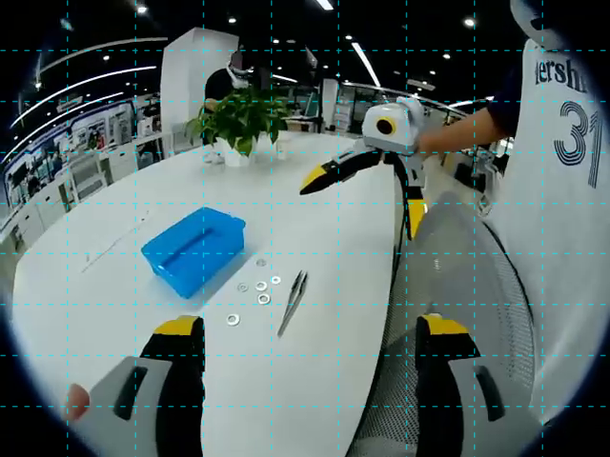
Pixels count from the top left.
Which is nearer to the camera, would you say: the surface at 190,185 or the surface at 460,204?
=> surface at 460,204
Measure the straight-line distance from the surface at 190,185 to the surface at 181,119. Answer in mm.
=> 2803
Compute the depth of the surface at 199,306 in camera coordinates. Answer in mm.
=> 250
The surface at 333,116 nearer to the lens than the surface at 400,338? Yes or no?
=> no
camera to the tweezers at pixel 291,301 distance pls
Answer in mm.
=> 279
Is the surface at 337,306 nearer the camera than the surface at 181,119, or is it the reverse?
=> surface at 337,306
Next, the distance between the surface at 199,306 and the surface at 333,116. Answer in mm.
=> 6817
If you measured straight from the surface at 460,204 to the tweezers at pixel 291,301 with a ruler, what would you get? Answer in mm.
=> 319
